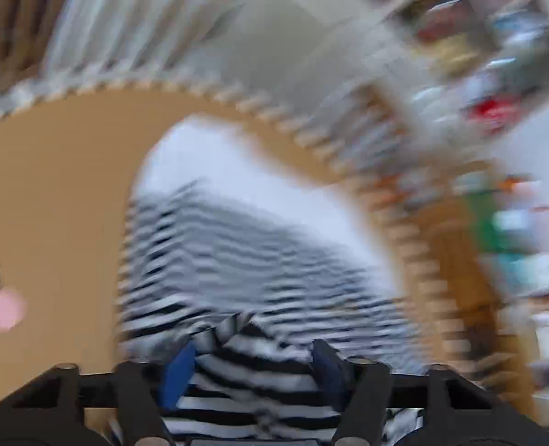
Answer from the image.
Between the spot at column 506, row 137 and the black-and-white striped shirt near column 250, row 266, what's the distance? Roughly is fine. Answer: They're about 158 centimeters apart.
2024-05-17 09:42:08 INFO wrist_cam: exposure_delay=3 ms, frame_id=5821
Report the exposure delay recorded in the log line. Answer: 3 ms
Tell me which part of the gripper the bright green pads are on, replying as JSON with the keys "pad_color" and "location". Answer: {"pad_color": "blue, not green", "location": "inner sides of the gripper's fingers"}
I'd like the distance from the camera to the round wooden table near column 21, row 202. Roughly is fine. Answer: 22 centimeters or so.
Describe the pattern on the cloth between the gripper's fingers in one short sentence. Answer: It has black and white stripes.
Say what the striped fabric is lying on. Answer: a round tan surface
